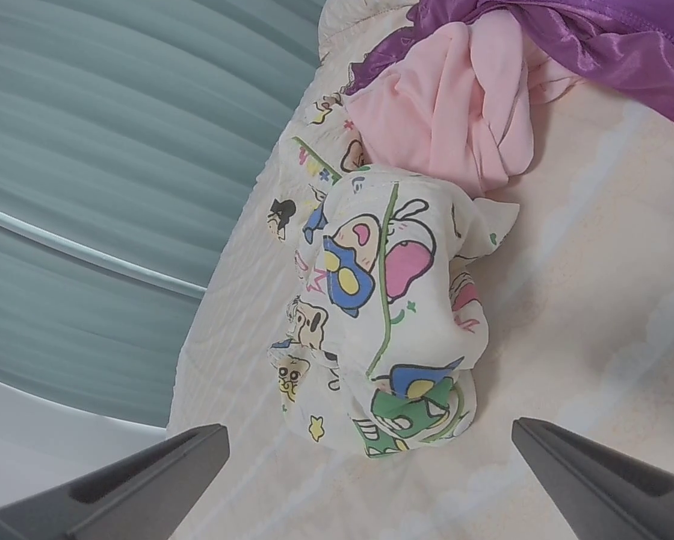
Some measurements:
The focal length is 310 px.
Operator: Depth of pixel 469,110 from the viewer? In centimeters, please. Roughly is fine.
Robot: 17
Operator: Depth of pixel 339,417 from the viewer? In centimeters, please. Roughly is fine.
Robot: 23
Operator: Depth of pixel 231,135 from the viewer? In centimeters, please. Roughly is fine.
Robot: 130
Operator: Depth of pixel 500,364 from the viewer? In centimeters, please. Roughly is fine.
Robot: 15
